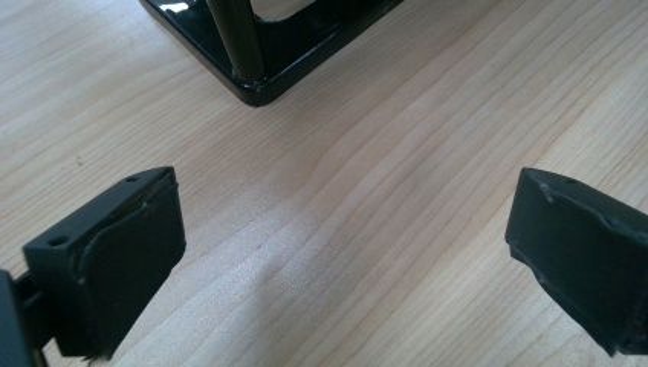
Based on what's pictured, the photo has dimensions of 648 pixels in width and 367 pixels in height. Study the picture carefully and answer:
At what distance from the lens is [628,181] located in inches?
5.91

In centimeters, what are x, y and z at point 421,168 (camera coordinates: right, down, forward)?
(4.6, -0.7, 15.7)

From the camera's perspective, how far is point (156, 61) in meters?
0.19

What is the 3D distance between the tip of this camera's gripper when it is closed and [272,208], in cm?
5.4

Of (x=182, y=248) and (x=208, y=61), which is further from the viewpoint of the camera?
(x=208, y=61)

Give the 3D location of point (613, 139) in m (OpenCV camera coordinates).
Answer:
(0.139, -0.021, 0.158)

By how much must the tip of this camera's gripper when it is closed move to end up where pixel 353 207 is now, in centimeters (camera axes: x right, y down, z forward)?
(0.4, 0.9, 4.0)

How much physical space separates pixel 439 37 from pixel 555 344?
0.16 metres

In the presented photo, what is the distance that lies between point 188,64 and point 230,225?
0.10 meters

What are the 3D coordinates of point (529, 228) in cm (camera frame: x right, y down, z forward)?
(4.3, 0.9, 6.8)

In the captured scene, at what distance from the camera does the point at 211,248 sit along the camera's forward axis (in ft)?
0.48

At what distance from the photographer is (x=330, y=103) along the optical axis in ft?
0.57

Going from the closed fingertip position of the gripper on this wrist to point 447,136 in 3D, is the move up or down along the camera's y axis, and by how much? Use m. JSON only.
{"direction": "up", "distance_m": 0.025}

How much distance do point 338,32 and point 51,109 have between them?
0.16 metres

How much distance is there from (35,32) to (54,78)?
0.138 feet

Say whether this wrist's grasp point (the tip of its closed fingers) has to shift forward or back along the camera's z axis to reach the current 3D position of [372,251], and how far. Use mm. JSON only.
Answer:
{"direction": "forward", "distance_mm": 32}

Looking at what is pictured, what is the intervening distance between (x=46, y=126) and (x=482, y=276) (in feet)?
0.75

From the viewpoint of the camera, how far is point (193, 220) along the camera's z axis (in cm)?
15.2

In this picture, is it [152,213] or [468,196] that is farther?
[468,196]

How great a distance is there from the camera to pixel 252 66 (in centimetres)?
15.6

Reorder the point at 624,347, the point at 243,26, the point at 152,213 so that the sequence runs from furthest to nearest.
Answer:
the point at 243,26 → the point at 152,213 → the point at 624,347

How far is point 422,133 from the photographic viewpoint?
164 mm

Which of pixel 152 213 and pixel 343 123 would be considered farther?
pixel 343 123

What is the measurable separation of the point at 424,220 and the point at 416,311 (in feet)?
0.13

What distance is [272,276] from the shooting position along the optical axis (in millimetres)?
141

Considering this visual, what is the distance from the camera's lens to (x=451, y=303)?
13.4 centimetres

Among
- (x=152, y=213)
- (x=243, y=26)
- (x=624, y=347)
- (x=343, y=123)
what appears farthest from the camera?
(x=343, y=123)
